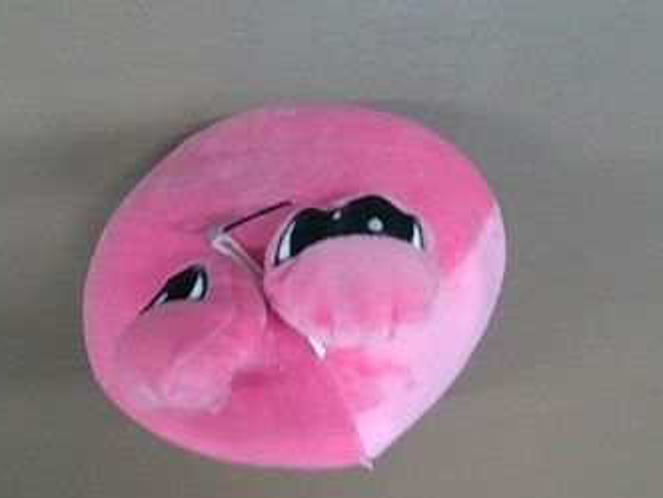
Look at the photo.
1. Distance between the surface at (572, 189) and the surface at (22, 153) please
approx. 285mm
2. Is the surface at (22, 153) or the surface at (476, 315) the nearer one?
the surface at (476, 315)
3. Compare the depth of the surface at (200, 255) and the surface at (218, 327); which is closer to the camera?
the surface at (218, 327)
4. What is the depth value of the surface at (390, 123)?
approx. 331mm
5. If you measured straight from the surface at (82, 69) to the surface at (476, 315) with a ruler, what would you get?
approx. 228mm
